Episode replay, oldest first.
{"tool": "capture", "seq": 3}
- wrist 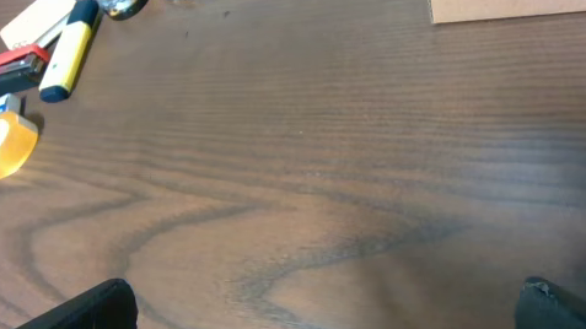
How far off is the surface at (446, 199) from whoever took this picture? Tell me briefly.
Around 18.7cm.
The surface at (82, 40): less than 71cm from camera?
yes
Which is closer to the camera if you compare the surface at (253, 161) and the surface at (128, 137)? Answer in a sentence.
The surface at (253, 161) is in front.
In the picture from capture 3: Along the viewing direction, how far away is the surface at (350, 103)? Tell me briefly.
Close to 23.6cm.
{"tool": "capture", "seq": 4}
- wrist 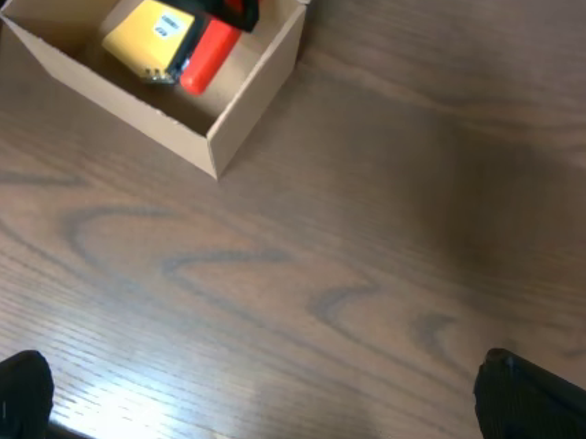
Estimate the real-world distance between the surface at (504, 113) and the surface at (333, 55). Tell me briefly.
17.5cm
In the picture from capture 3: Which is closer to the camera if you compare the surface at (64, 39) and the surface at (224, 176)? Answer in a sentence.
The surface at (224, 176) is nearer.
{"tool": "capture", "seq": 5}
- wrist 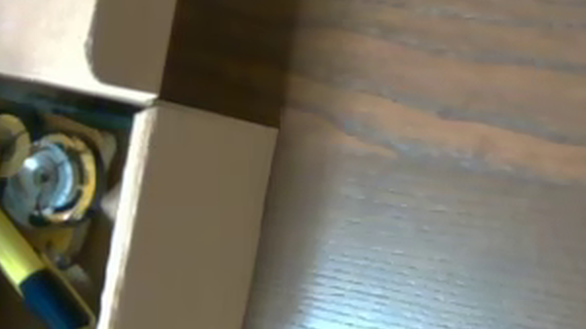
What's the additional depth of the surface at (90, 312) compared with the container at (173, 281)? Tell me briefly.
Roughly 7.3cm farther from the camera.
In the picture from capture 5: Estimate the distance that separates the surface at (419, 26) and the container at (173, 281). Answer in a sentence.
That's roughly 14.6cm.
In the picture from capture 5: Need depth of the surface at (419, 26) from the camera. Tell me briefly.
27.2cm or so.
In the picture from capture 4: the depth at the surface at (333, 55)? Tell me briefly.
Looks like 44.3cm.
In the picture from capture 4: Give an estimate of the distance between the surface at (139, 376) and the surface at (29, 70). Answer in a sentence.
They're about 30.6cm apart.
